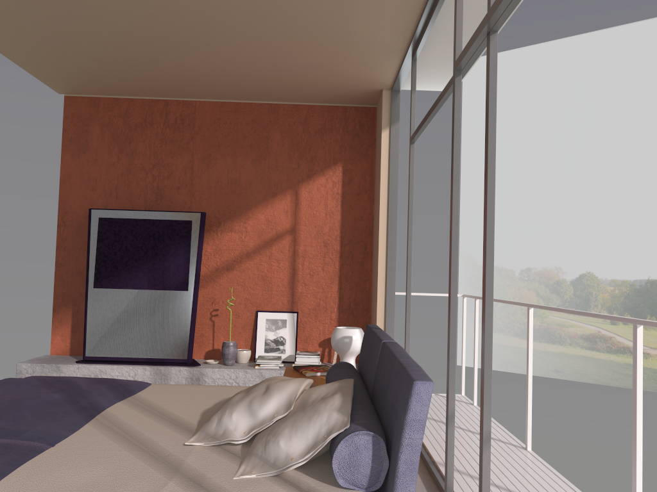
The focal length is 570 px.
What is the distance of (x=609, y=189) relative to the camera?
20.1m

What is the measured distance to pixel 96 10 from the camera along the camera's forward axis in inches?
167

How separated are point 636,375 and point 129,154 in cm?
543

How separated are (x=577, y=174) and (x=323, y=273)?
1738cm

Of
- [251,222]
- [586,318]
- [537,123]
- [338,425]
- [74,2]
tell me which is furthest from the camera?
[537,123]

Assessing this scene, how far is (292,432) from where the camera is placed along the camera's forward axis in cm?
201

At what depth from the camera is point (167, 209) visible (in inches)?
248

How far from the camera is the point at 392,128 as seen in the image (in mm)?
5780

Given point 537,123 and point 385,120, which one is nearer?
point 385,120

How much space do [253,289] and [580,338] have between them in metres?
17.4

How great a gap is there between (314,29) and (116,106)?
294 centimetres

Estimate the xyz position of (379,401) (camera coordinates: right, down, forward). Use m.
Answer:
(0.20, 0.61, 2.24)

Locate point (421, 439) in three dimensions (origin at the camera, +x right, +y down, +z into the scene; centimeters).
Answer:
(28, 58, 170)

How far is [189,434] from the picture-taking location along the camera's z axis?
2347 millimetres

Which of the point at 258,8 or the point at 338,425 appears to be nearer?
the point at 338,425

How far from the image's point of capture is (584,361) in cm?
2028

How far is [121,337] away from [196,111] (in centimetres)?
258

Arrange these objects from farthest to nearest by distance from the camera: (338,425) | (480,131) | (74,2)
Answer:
(480,131), (74,2), (338,425)

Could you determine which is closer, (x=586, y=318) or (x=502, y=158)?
(x=586, y=318)

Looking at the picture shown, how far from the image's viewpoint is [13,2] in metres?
4.15

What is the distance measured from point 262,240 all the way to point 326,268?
780 mm

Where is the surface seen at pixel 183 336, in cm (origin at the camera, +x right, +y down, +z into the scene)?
(-147, 91, 577)

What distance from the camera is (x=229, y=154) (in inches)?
250
